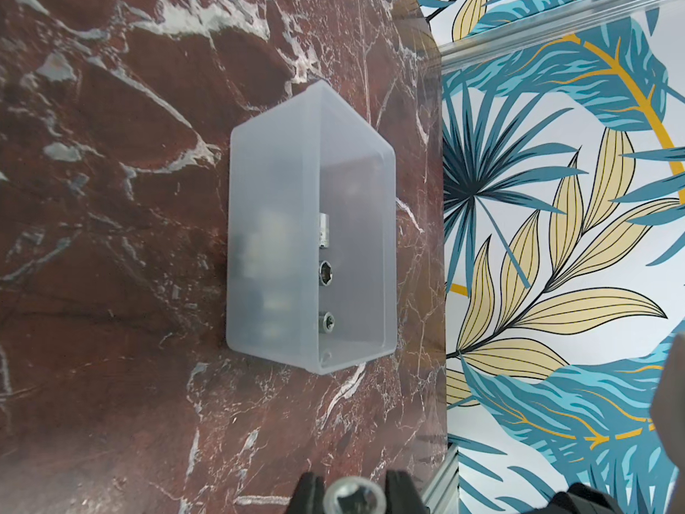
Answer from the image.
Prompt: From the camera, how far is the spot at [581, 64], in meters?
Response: Approximately 0.665 m

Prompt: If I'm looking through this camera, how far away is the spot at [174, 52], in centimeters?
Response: Approximately 20.8 cm

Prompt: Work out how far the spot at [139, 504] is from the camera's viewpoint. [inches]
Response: Approximately 6.8 in

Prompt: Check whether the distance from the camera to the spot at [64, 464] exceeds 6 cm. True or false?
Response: True

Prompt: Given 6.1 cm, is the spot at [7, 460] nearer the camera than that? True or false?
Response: False

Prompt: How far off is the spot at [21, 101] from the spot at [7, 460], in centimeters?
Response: Approximately 12.5 cm

